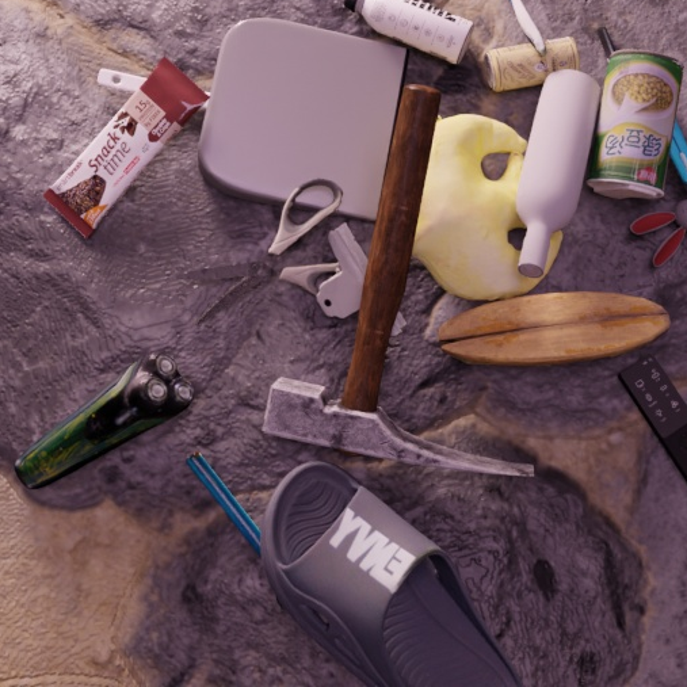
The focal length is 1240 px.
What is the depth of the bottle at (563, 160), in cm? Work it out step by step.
Opposite edges: (574, 68), (530, 277)
True size across the view ~ 18.0 cm
Size in pixels = sqrt((574 - 530)**2 + (277 - 68)**2) = 214 px
Distance = focal length * true size / size in pixels = 1240 * 18.0 / 214 = 104.3 cm
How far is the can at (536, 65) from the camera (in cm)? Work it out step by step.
Opposite edges: (482, 72), (579, 57)
True size across the view ~ 8.8 cm
Size in pixels = sqrt((579 - 482)**2 + (72 - 57)**2) = 98 px
Distance = focal length * true size / size in pixels = 1240 * 8.8 / 98 = 111.3 cm
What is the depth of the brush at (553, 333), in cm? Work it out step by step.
Opposite edges: (438, 335), (670, 322)
True size across the view ~ 19.4 cm
Size in pixels = sqrt((670 - 438)**2 + (335 - 322)**2) = 232 px
Distance = focal length * true size / size in pixels = 1240 * 19.4 / 232 = 103.7 cm
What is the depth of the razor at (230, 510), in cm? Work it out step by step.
Opposite edges: (188, 456), (262, 552)
True size across the view ~ 9.6 cm
Size in pixels = sqrt((262 - 188)**2 + (552 - 456)**2) = 121 px
Distance = focal length * true size / size in pixels = 1240 * 9.6 / 121 = 98.4 cm
